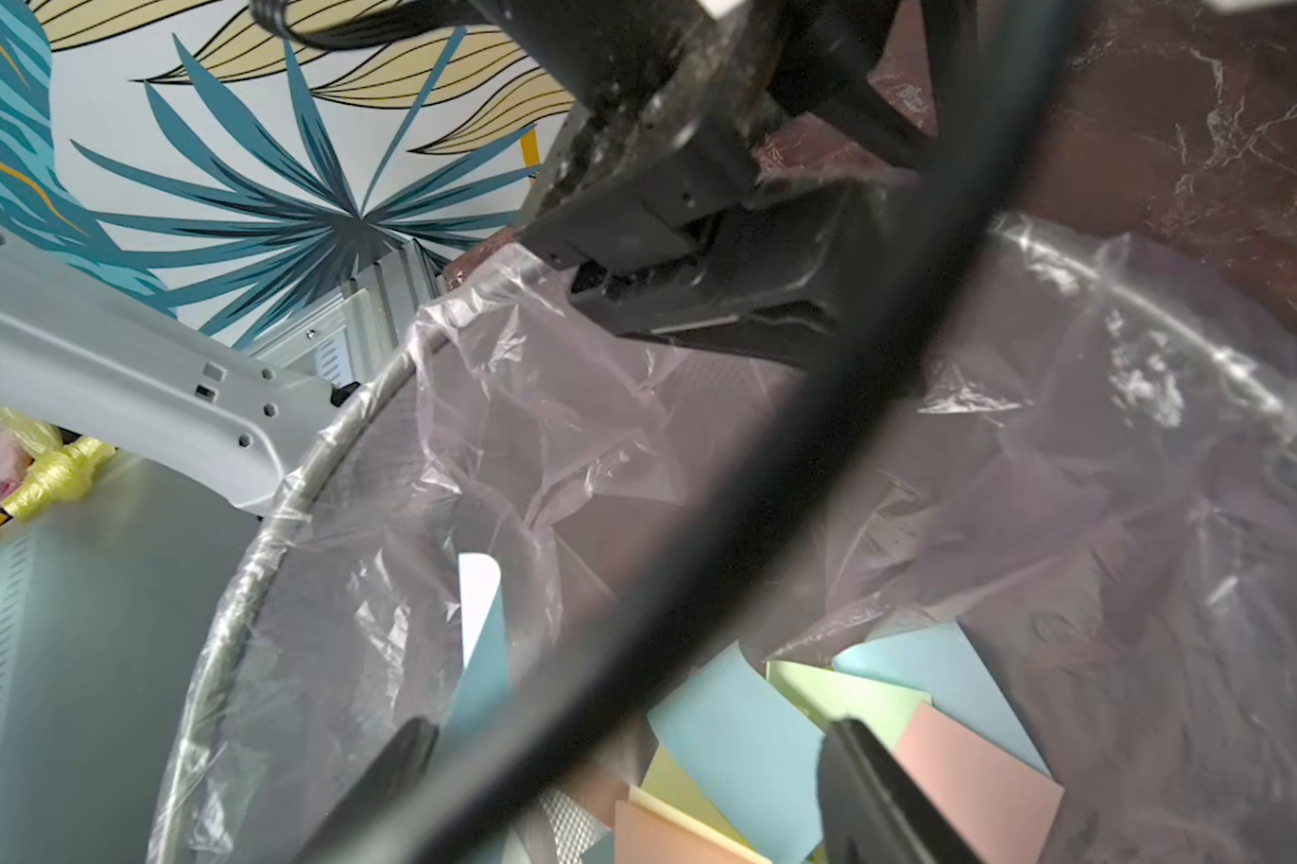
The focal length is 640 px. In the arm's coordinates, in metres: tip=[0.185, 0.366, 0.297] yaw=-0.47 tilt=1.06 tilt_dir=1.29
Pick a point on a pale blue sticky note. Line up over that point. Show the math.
Pale blue sticky note: pixel (734, 733)
Where the gripper would land: (780, 792)
Error right in the image ≈ -0.018 m
Error up in the image ≈ 0.019 m
Image right, in the arm's axes = (cos(yaw), sin(yaw)) = (cos(-0.47), sin(-0.47)) = (0.892, -0.453)
Image up, in the arm's axes = (-sin(yaw), cos(yaw)) = (0.453, 0.892)
Move = error right × image right + error up × image up = -0.018 × (0.892, -0.453) + 0.019 × (0.453, 0.892) = (-0.007, 0.025) m
New position = tip + move = (0.185, 0.366) + (-0.007, 0.025) = (0.178, 0.391) m
Length of the move = √((-0.007)² + 0.025²) = 0.026 m
Lined up to begin with (within 0.02 m)? 0.026 ≥ 0.02, so no
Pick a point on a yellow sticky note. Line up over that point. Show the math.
Yellow sticky note: pixel (835, 697)
Where the gripper would land: (780, 792)
Error right in the image ≈ 0.023 m
Error up in the image ≈ 0.033 m
Image right, in the arm's axes = (cos(yaw), sin(yaw)) = (cos(-0.47), sin(-0.47)) = (0.892, -0.453)
Image up, in the arm's axes = (-sin(yaw), cos(yaw)) = (0.453, 0.892)
Move = error right × image right + error up × image up = 0.023 × (0.892, -0.453) + 0.033 × (0.453, 0.892) = (0.035, 0.019) m
New position = tip + move = (0.185, 0.366) + (0.035, 0.019) = (0.220, 0.385) m
Length of the move = √(0.035² + 0.019²) = 0.040 m
Lined up to begin with (within 0.02 m)? 0.040 ≥ 0.02, so no
